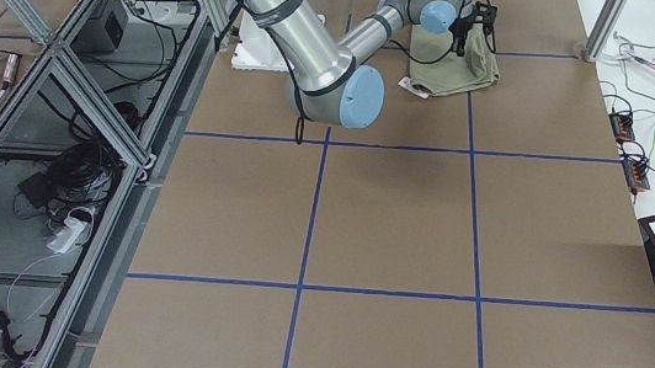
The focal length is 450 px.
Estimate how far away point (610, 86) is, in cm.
151.5
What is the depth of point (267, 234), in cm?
109.3
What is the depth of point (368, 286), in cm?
102.3
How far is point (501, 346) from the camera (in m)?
0.951
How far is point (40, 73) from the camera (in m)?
1.488
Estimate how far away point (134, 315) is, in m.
0.985
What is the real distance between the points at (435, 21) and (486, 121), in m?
0.364
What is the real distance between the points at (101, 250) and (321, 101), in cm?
155.3
